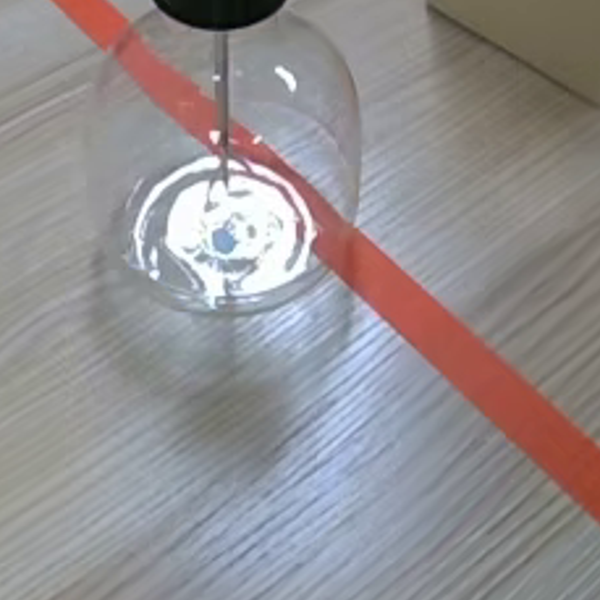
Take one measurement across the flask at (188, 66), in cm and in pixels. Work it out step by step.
Physical span ~ 7.8 cm
Opposite edges: (100, 66), (347, 66)
Span in the image = 347 - 100 = 247 px
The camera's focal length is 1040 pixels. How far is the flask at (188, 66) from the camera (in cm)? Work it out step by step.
Distance from the camera = focal length * physical span / span in the image = 1040 * 7.8 / 247 = 32.8 cm
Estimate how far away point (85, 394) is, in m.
0.342
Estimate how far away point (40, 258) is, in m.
0.377
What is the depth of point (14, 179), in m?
0.401
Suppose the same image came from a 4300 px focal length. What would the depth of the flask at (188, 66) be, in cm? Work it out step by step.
Distance from the camera = focal length * physical span / span in the image = 4300 * 7.8 / 247 = 135.8 cm
